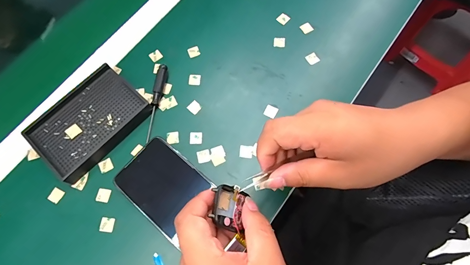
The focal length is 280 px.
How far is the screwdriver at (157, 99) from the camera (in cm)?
36.8
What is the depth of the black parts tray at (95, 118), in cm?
36.1
